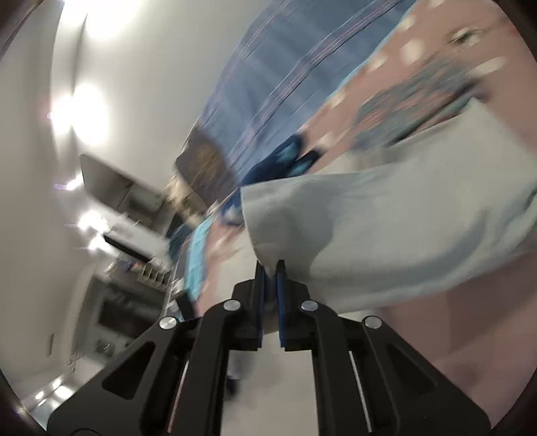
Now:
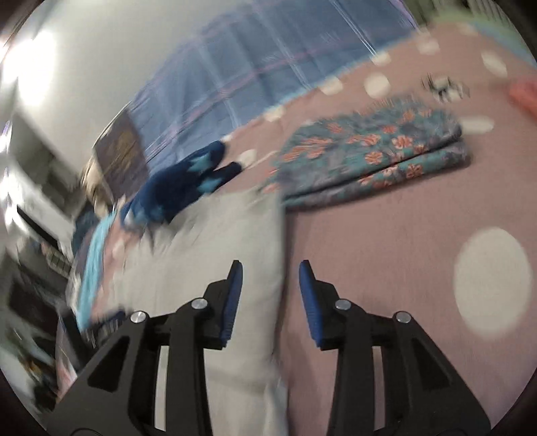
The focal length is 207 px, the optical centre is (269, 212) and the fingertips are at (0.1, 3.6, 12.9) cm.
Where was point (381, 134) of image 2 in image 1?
[422, 93]
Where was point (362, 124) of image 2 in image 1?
[407, 89]
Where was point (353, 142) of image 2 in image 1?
[403, 106]
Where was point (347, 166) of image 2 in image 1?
[401, 126]
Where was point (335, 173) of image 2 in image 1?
[394, 133]
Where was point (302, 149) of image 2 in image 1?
[369, 120]
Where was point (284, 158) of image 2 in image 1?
[357, 130]
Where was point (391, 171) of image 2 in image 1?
[431, 121]
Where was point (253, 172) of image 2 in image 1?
[336, 148]
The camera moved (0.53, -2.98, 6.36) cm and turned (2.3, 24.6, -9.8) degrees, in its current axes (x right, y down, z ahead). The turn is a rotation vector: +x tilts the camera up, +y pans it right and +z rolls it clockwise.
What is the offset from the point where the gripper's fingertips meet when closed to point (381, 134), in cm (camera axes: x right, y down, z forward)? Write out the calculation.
Match in image 1: (422, 93)
Lens distortion: too large to triangulate
Depth: about 16.5 cm
Right of the camera: about 10.7 cm
Down from the camera: about -7.4 cm
From the fingertips = (right, down, depth) - fingertips = (10.7, -7.4, 16.5) - (0.1, 3.6, 12.9) = (10.6, -11.0, 3.6) cm
Between the fingers? no
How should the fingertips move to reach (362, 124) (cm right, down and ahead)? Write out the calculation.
Match in image 1: (407, 89)
Lens distortion: too large to triangulate
Depth: about 20.2 cm
Right of the camera: about 10.6 cm
Down from the camera: about -10.0 cm
From the fingertips = (right, down, depth) - fingertips = (10.6, -10.0, 20.2) - (0.1, 3.6, 12.9) = (10.5, -13.6, 7.3) cm
Between the fingers? no
